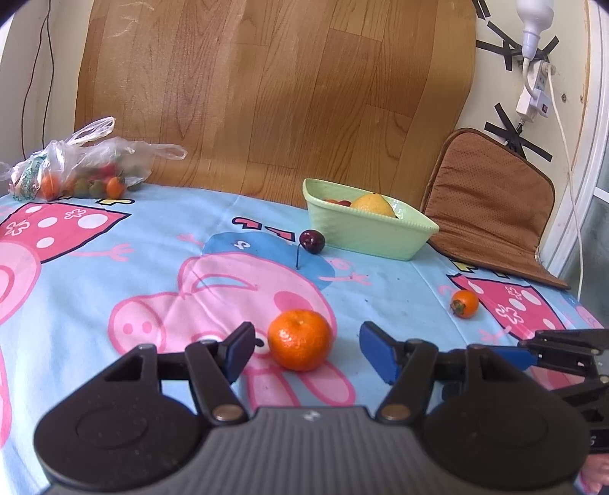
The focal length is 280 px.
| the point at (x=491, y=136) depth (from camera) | 44.6 centimetres |
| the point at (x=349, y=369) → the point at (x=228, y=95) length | 44.6 centimetres |
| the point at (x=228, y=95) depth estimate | 39.9 centimetres |
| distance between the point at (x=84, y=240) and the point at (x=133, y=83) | 35.6 centimetres |
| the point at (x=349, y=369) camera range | 16.8 centimetres |
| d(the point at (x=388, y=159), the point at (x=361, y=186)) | 7.0 centimetres |
